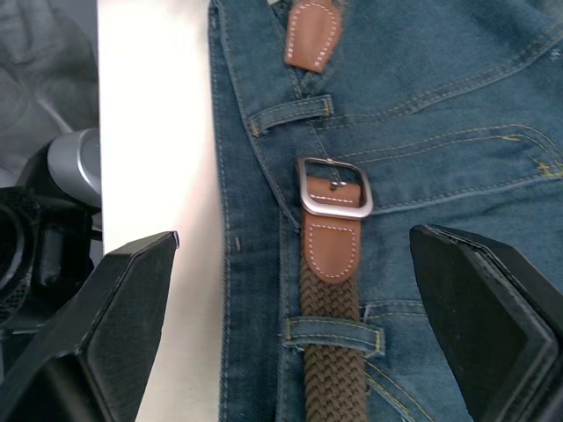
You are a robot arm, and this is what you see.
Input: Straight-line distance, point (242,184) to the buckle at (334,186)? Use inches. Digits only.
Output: 2.1
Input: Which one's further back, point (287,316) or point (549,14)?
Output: point (549,14)
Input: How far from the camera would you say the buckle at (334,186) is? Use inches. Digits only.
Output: 7.6
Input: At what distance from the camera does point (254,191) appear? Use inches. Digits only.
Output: 8.1
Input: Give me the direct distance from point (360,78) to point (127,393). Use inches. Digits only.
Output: 9.1
